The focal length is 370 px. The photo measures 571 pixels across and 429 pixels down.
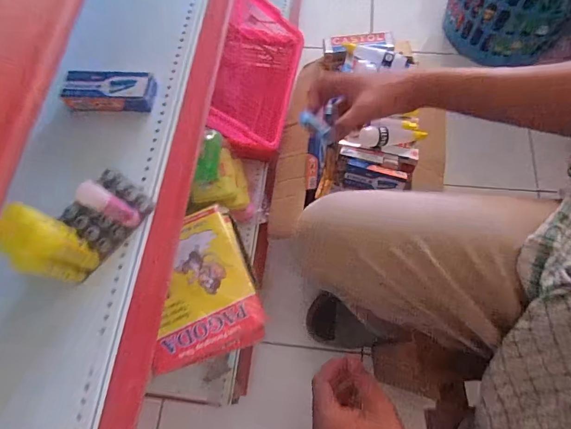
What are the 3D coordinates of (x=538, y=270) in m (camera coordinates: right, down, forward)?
(0.203, 0.045, 0.295)

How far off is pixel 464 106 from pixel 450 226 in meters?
0.147

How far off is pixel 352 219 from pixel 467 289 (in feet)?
0.397

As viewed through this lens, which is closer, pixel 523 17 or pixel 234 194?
pixel 234 194

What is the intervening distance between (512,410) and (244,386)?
1.617 feet

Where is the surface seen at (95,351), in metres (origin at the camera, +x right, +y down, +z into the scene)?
(-0.181, 0.130, 0.350)

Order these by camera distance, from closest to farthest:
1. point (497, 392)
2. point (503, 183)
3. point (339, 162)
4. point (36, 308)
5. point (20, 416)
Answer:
point (497, 392), point (20, 416), point (36, 308), point (339, 162), point (503, 183)

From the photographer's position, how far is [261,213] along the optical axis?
2.453 feet

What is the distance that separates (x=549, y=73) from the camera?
344mm

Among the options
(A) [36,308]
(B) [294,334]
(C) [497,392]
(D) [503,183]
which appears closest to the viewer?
(C) [497,392]

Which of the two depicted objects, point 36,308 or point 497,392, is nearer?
point 497,392

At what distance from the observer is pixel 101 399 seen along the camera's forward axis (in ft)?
1.085

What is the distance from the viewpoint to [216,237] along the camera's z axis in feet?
2.050

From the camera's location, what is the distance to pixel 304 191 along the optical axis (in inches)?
27.70

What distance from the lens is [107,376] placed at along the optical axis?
34.4 centimetres

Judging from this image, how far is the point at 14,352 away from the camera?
0.376 meters

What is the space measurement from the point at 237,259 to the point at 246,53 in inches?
19.91

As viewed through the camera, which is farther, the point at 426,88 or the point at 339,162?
the point at 339,162

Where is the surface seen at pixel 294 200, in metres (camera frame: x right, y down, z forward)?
(0.017, -0.027, 0.711)

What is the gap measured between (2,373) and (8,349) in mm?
23

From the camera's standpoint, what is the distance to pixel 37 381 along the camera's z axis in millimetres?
364

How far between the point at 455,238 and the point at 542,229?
6.6cm

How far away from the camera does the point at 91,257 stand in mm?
361
